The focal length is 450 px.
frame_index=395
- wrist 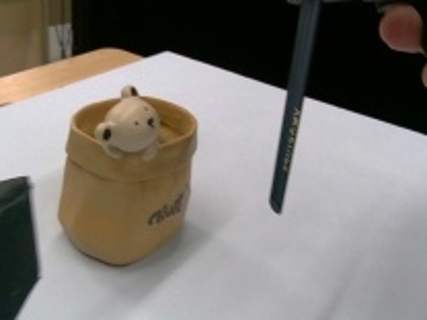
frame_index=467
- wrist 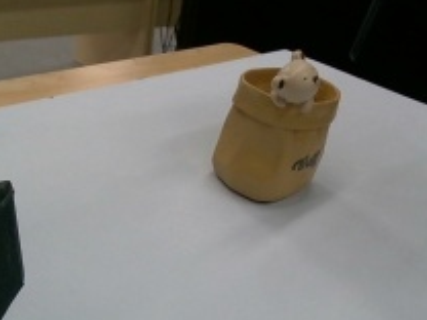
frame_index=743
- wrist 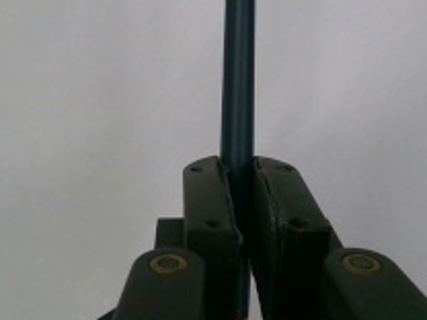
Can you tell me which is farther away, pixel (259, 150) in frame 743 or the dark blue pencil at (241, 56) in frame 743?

Pixel (259, 150) in frame 743.

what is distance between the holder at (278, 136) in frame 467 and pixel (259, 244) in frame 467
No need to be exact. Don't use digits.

Seventy-three millimetres.

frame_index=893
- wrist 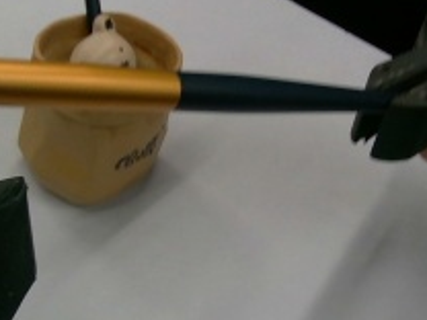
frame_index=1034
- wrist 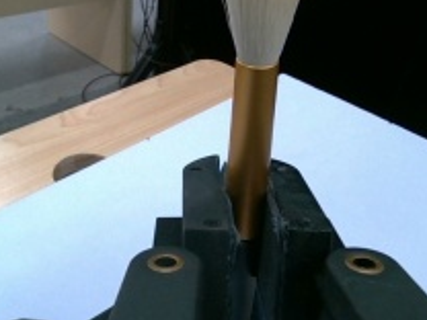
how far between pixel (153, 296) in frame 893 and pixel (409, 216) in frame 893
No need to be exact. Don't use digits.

One hundred ninety-seven millimetres.

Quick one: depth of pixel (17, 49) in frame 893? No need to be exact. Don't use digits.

Three hundred twenty-six millimetres.

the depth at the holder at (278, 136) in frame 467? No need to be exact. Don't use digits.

Two hundred ninety-nine millimetres.

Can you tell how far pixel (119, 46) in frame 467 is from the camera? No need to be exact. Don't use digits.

Two thousand seventy millimetres.

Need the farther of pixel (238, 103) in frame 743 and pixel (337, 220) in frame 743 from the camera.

Pixel (337, 220) in frame 743.

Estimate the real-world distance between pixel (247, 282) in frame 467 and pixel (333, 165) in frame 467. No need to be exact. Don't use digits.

One hundred eighty millimetres.

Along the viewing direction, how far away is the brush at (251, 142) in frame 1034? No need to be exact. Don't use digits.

Ninety-three millimetres.

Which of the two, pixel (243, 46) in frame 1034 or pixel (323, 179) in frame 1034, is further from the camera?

Pixel (323, 179) in frame 1034.

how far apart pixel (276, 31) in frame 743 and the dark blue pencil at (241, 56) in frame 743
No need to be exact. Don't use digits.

Sixty-nine millimetres.

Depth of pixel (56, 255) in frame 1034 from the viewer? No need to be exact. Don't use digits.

Two hundred fifty-three millimetres.

